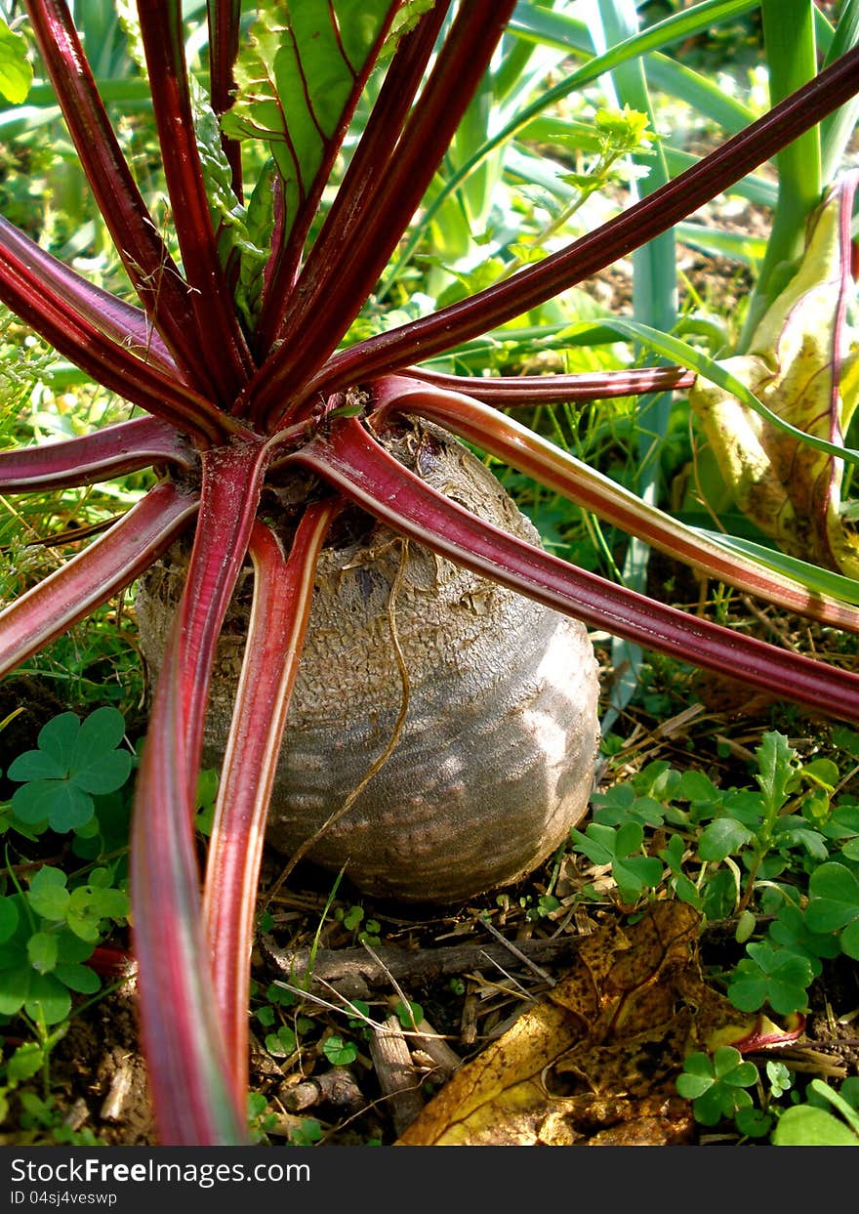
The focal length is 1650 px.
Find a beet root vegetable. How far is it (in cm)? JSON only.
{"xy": [418, 705], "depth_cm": 38.5}
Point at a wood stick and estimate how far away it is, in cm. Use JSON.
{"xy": [403, 963], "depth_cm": 40.6}
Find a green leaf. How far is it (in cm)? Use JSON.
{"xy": [775, 769], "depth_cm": 39.5}
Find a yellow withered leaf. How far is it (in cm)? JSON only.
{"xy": [598, 1048], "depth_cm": 37.8}
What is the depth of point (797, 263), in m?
0.50
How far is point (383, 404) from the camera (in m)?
0.39
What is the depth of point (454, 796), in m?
0.39
